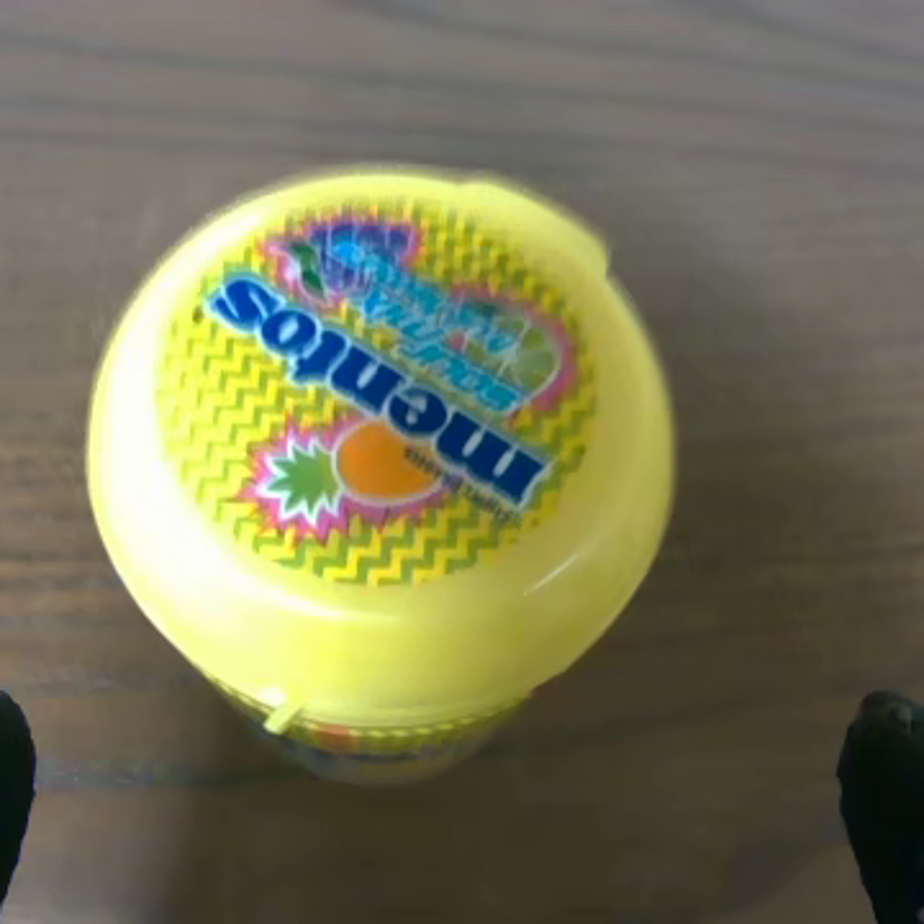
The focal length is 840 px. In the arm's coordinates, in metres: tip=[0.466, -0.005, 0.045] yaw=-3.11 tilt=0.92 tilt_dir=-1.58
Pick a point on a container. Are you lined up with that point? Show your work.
Container: pixel (381, 453)
Spot straight below the gripper: (431, 763)
Gap right in the picture ≈ -0.006 m
Gap up in the picture ≈ 0.020 m
Picture right, in the arm's axes = (cos(yaw), sin(yaw)) = (cos(-3.11), sin(-3.11)) = (-1.000, -0.032)
Picture up, in the arm's axes = (-sin(yaw), cos(yaw)) = (0.032, -1.000)
Move = gap right × picture right + gap up × picture up = -0.006 × (-1.000, -0.032) + 0.020 × (0.032, -1.000) = (0.007, -0.020) m
New position = tip + move = (0.466, -0.005) + (0.007, -0.020) = (0.473, -0.025) m
Length of the move = √(0.007² + (-0.020)²) = 0.021 m
Lined up (within 0.02 m)? 0.021 ≥ 0.02, so no
